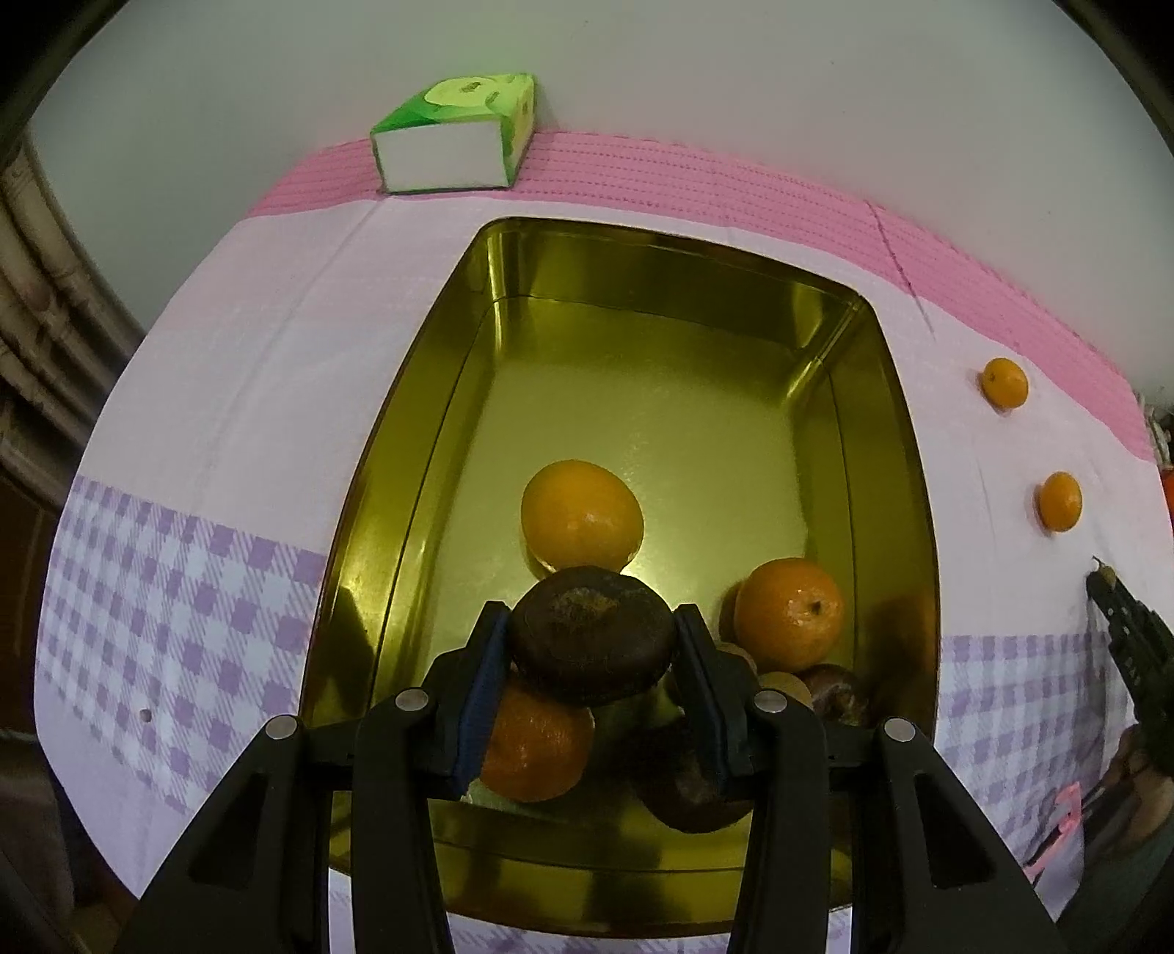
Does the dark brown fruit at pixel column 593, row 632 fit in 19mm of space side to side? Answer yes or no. No.
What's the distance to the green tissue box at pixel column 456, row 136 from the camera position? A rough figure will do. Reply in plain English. Close to 214mm.
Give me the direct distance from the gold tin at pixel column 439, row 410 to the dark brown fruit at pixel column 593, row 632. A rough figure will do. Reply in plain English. roughly 109mm
